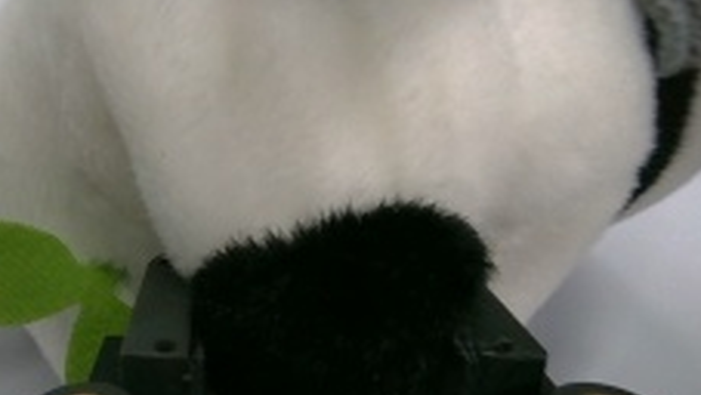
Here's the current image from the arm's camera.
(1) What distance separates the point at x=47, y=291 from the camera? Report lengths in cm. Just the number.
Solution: 10.2
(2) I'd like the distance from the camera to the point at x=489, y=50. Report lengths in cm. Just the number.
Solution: 11.3
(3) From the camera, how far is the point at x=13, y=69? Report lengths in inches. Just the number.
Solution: 3.7
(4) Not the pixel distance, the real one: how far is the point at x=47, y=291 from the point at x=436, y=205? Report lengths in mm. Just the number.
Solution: 64
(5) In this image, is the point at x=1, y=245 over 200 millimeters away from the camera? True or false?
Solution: False
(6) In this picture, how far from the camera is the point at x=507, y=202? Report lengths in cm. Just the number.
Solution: 11.8
